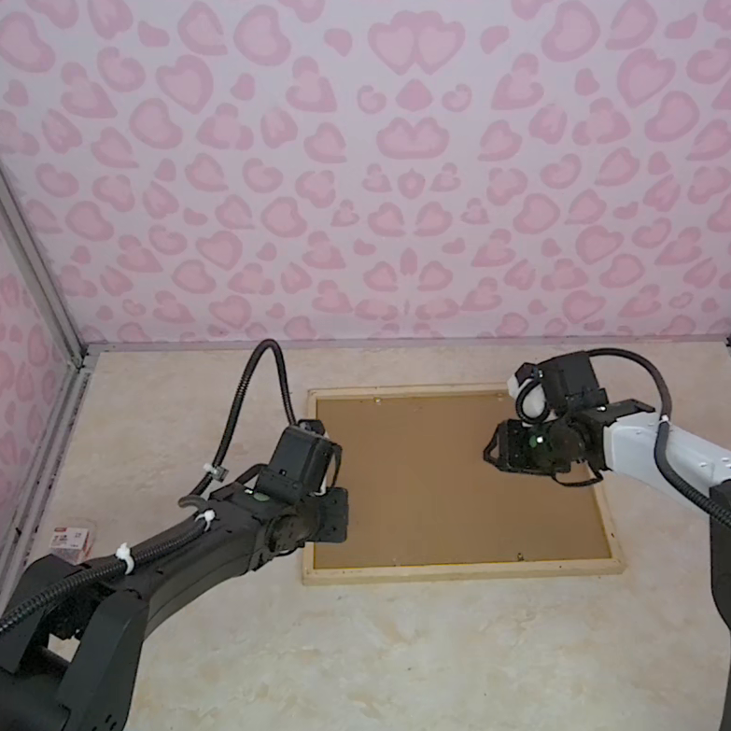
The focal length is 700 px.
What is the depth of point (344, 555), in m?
0.95
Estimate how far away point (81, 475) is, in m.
1.06
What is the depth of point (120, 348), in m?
1.25
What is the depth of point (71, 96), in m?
0.93
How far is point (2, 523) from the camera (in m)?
1.05
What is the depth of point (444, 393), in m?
1.17
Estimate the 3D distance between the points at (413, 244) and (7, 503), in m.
0.74
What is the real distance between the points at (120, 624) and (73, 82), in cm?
76.0
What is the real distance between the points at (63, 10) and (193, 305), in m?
0.47
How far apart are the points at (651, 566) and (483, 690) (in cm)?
29.7
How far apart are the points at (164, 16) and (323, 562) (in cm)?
72.3
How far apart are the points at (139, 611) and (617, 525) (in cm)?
72.5
